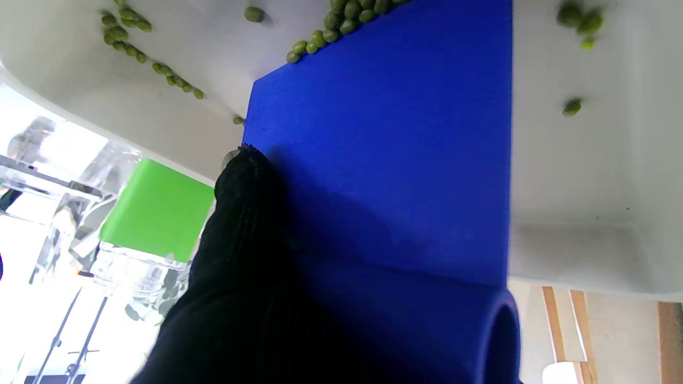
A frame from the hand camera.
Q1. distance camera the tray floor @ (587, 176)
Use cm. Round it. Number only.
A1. 14

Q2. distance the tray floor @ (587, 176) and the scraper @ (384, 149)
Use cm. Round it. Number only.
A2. 13

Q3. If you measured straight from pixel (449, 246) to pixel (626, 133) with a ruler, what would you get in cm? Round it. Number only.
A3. 11

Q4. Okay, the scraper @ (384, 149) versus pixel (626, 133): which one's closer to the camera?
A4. scraper @ (384, 149)

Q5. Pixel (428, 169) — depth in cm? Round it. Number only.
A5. 7

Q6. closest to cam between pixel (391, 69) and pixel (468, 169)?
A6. pixel (468, 169)

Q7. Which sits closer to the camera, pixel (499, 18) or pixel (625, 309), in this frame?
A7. pixel (499, 18)

